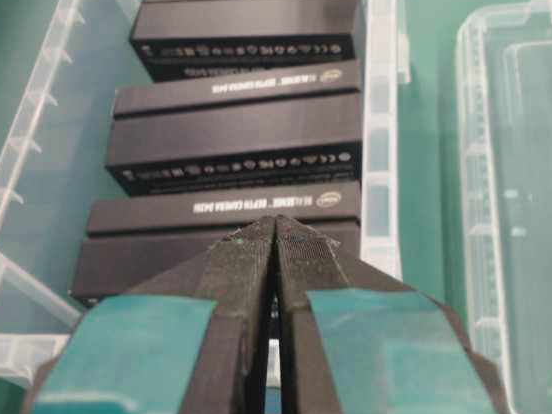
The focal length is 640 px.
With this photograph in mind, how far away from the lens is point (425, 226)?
0.42 m

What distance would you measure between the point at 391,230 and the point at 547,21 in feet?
1.06

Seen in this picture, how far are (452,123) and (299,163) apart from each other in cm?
16.3

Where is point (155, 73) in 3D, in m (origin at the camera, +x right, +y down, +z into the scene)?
(-0.082, -0.091, 0.432)

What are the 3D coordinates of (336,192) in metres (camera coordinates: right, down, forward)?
(0.030, -0.007, 0.320)

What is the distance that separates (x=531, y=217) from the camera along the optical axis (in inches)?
16.21

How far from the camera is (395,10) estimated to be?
1.023ft

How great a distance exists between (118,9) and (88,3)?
0.106ft

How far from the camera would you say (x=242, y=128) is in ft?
1.16

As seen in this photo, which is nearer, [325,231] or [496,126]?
[325,231]

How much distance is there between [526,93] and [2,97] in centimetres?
44.4

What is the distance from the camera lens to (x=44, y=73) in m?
0.34

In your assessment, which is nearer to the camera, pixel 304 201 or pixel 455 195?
pixel 304 201

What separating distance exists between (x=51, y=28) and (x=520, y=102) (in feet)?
1.05

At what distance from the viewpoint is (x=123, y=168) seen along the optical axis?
363 mm

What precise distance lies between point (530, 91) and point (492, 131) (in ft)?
0.15

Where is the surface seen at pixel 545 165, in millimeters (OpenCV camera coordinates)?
(181, -28, 429)

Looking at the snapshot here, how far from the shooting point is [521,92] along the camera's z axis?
46.3 centimetres

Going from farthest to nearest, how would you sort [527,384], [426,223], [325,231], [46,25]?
[46,25] > [426,223] > [527,384] > [325,231]

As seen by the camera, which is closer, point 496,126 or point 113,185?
point 113,185

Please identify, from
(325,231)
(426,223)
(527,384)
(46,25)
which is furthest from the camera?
(46,25)

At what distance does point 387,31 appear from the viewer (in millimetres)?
306

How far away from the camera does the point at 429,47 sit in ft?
1.66
